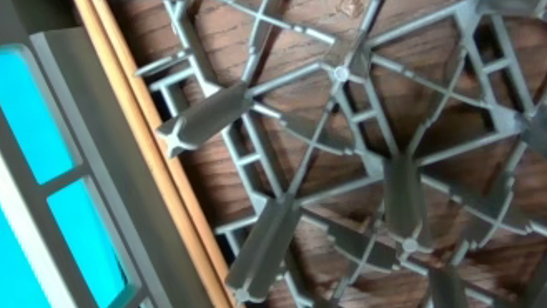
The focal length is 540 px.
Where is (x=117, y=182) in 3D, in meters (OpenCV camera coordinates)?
(-0.061, 0.011, 0.206)

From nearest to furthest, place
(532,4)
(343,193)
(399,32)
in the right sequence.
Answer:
(532,4), (399,32), (343,193)

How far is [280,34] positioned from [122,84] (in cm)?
7.0

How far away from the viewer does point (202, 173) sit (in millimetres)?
253

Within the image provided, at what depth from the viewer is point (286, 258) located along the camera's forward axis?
0.250 metres

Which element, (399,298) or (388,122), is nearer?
(388,122)

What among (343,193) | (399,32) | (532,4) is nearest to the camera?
(532,4)

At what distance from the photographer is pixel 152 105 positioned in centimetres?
22.6

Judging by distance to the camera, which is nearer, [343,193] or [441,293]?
[441,293]

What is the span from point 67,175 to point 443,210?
153 mm

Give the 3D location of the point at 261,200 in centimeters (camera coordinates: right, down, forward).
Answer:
(-0.5, 2.0, 23.7)

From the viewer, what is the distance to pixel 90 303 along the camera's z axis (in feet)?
0.570

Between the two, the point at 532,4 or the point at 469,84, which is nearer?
the point at 532,4

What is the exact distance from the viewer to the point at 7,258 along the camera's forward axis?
0.294 meters

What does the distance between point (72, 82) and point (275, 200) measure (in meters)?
0.096

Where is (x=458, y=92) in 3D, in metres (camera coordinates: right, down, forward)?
(0.072, -0.024, 0.216)

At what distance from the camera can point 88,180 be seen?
20.0 centimetres

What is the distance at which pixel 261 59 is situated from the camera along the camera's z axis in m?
0.234

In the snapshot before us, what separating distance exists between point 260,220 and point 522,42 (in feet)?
0.397

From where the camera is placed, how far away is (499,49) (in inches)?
8.21

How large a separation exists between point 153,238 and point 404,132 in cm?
11.1

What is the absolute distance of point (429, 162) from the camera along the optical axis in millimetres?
221

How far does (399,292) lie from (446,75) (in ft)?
0.331
